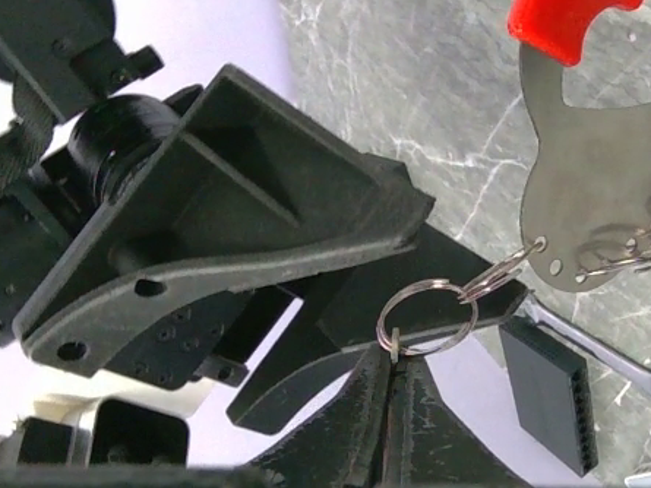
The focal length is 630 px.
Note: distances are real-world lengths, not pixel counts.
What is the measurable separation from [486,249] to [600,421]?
205 millimetres

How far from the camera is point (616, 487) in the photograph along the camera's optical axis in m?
0.031

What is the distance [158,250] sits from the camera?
0.618 ft

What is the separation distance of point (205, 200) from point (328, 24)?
56.4 centimetres

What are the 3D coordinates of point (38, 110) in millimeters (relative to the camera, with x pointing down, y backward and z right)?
(-48, -252, -103)

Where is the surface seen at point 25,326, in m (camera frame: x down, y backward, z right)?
(0.024, -0.191, -0.083)

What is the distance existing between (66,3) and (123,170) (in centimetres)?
6.0

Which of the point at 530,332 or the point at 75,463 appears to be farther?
the point at 530,332

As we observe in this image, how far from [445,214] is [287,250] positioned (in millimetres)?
524

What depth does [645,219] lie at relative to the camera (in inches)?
6.38

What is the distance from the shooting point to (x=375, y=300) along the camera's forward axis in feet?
0.688

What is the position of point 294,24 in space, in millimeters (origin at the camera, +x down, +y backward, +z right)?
(-267, -794, -33)

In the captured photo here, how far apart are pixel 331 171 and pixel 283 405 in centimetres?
10.8

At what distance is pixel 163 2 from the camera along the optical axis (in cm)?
79.4

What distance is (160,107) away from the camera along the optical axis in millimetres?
282

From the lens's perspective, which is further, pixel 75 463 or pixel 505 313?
pixel 75 463

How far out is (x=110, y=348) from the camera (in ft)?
0.647

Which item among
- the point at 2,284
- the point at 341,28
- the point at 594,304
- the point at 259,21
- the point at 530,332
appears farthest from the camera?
the point at 259,21

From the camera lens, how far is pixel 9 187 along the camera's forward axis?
0.261 metres

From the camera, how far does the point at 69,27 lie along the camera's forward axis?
240mm

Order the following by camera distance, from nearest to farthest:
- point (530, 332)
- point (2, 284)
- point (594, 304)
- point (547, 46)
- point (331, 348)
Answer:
1. point (547, 46)
2. point (331, 348)
3. point (2, 284)
4. point (594, 304)
5. point (530, 332)

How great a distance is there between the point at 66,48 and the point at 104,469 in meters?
0.233

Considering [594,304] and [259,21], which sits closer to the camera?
[594,304]
